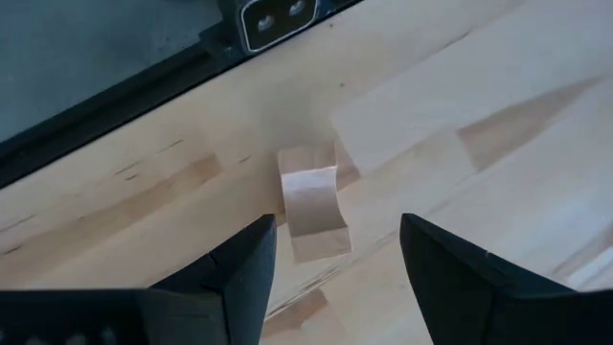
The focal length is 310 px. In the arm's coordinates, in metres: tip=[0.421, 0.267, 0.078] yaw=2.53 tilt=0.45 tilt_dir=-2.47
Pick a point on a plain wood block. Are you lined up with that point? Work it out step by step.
Plain wood block: pixel (313, 199)
Going straight down, the gripper lands at: (316, 215)
Offset right in the image ≈ -0.002 m
Offset up in the image ≈ 0.008 m
Image right, in the arm's axes = (cos(yaw), sin(yaw)) = (cos(2.53), sin(2.53)) = (-0.819, 0.574)
Image up, in the arm's axes = (-sin(yaw), cos(yaw)) = (-0.574, -0.819)
Move = offset right × image right + offset up × image up = -0.002 × (-0.819, 0.574) + 0.008 × (-0.574, -0.819) = (-0.003, -0.008) m
New position = tip + move = (0.421, 0.267) + (-0.003, -0.008) = (0.418, 0.259) m
Length of the move = √((-0.003)² + (-0.008)²) = 0.009 m
Lined up (within 0.02 m)? 0.009 < 0.02, so yes
